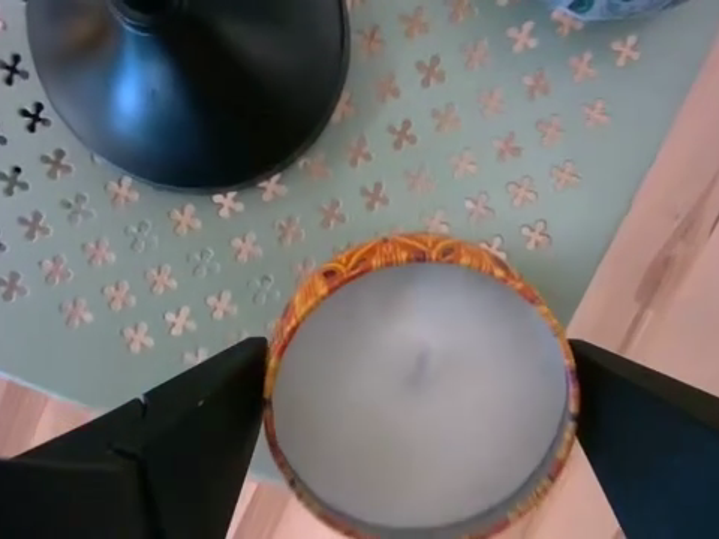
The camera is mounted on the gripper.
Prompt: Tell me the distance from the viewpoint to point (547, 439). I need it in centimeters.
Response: 9.5 cm

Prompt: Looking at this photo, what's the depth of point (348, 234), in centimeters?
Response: 12.1 cm

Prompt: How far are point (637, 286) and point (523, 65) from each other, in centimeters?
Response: 21.1 cm

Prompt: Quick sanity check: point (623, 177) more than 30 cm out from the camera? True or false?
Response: false

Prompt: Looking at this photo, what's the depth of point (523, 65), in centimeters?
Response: 11.6 cm

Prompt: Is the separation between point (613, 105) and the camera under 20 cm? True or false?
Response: true

